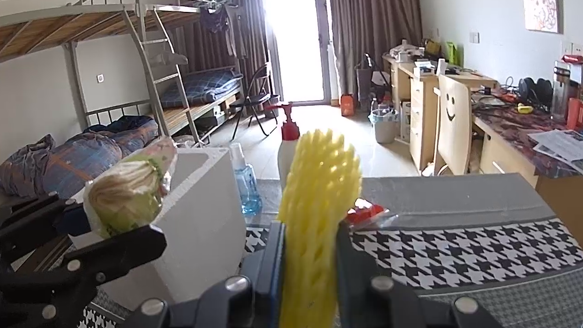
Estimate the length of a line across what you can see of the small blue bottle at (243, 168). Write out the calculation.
Real size ≈ 13.3 cm
Opposite edges: (237, 142), (254, 216)
Size in pixels = √((254 - 237)² + (216 - 142)²) = 76 px
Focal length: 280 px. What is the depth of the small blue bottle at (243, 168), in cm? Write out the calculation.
Depth = focal length × real size / size in pixels = 280 × 13.3 / 76 = 49.0 cm
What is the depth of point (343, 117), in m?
3.367
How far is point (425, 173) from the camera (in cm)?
180.6
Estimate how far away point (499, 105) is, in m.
0.944
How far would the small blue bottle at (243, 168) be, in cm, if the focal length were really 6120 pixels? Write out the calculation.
Depth = focal length × real size / size in pixels = 6120 × 13.3 / 76 = 1071.0 cm
